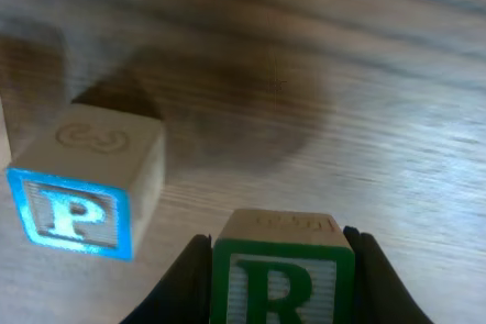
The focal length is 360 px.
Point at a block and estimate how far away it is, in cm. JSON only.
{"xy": [86, 174], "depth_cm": 8.7}
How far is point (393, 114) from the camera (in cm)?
10.2
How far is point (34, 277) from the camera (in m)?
0.17
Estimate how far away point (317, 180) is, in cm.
11.8
